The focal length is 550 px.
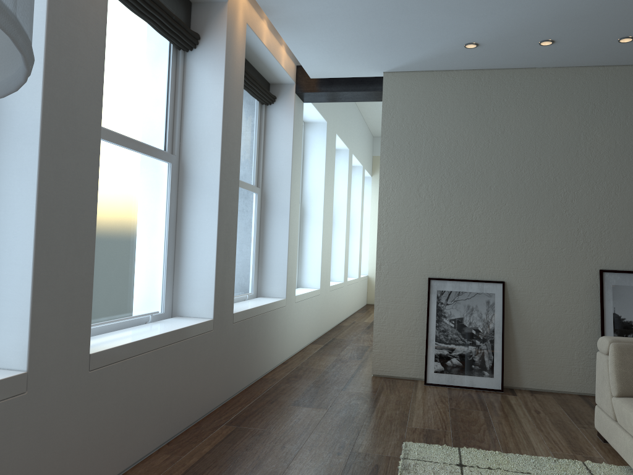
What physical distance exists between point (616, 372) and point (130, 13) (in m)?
3.77

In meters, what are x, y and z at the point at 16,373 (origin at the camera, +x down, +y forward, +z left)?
(0.52, 2.12, 1.16)

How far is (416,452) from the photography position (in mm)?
3271

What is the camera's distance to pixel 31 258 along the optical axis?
85.2 inches

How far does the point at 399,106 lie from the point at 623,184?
2157 millimetres

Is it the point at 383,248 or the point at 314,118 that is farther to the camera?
the point at 314,118

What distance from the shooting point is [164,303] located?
12.8 feet

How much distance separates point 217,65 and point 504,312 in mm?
3300

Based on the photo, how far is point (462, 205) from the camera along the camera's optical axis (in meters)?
5.23

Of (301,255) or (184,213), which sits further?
(301,255)

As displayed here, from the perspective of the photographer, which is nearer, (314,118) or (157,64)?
(157,64)

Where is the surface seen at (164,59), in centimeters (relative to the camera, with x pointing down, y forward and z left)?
(-126, 386, 107)

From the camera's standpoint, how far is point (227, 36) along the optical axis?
4005mm

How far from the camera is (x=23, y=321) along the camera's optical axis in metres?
2.16

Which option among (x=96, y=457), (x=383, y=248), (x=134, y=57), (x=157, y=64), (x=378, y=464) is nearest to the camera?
(x=96, y=457)

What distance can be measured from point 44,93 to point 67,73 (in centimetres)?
18

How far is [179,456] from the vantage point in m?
3.12

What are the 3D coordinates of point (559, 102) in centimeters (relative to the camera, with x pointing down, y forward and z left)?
(-125, 508, -225)

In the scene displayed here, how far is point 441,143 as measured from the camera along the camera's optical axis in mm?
5292

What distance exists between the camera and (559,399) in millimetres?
4743

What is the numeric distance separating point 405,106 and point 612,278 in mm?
2471

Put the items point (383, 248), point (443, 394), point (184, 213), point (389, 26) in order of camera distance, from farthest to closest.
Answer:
point (383, 248) > point (443, 394) > point (389, 26) > point (184, 213)

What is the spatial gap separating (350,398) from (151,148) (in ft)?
8.20
